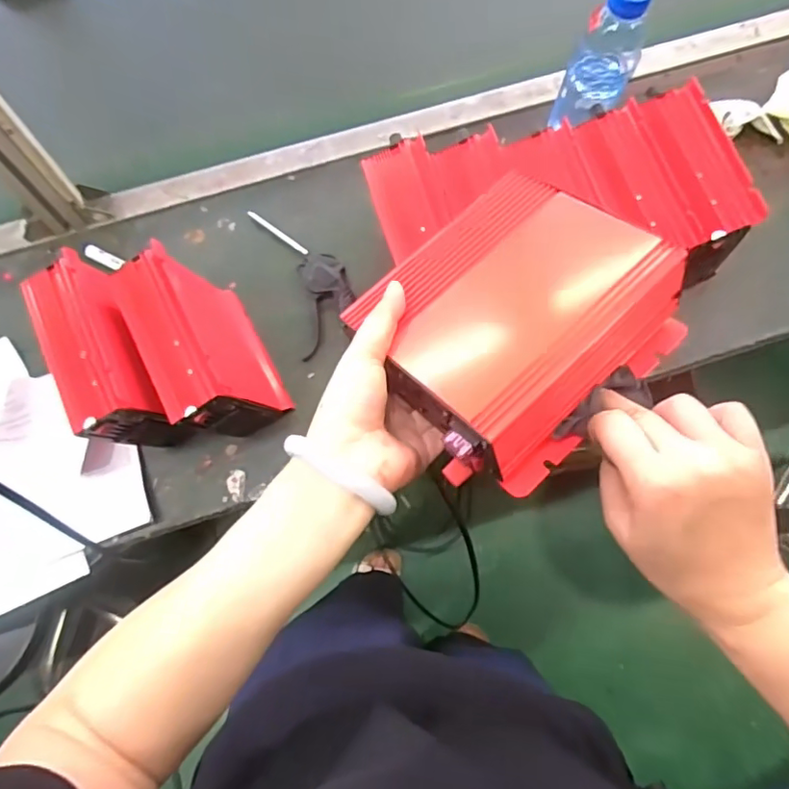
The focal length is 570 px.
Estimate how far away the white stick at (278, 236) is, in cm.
70.7
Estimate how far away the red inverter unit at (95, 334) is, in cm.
59.9
